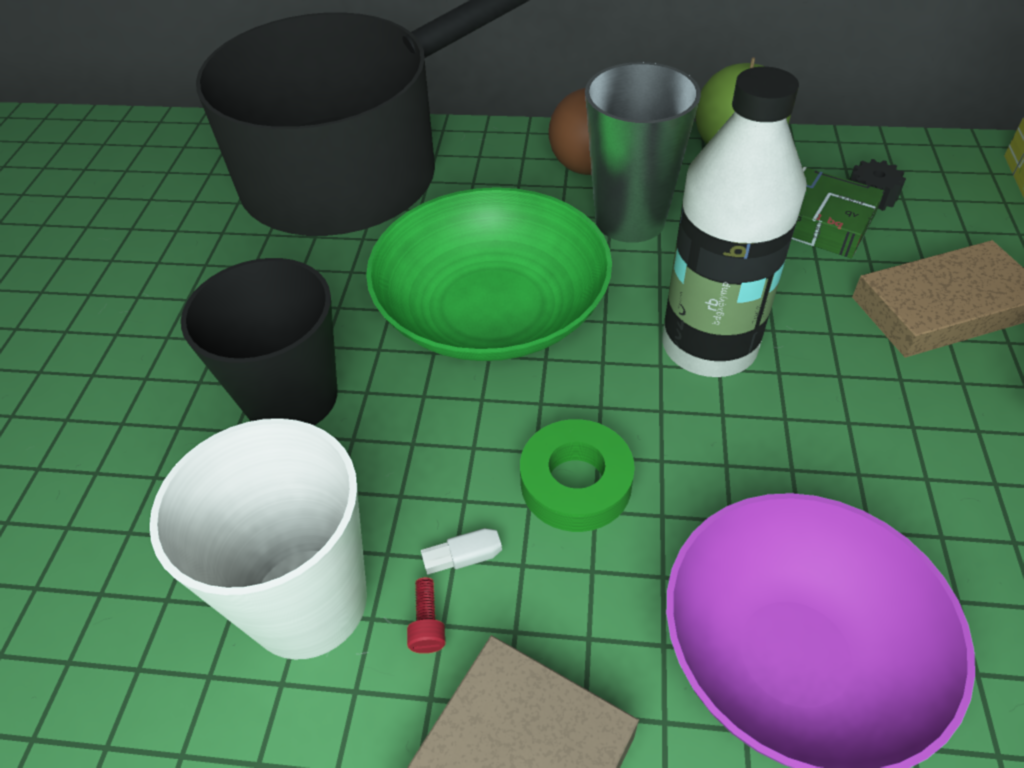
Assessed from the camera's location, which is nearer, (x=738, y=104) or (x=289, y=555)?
(x=738, y=104)

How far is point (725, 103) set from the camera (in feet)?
2.037

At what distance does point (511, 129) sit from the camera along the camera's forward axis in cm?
70.7

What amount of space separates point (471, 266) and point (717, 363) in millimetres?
192

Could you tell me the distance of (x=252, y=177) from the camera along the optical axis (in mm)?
594

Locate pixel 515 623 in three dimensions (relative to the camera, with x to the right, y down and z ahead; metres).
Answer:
(0.002, 0.124, 0.415)

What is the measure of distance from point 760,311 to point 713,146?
0.354 ft

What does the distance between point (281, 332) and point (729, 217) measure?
283mm

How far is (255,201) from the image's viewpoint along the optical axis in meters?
0.617

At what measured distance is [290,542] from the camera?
43.4cm

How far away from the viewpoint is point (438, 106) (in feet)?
3.336

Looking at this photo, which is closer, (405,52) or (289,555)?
(289,555)

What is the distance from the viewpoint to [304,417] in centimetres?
49.0

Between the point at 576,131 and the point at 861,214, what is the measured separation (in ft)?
0.712

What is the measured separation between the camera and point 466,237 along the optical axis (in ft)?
1.938

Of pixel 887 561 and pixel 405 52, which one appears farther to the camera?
pixel 405 52

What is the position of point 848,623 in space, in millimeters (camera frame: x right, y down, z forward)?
(169, 120, 404)
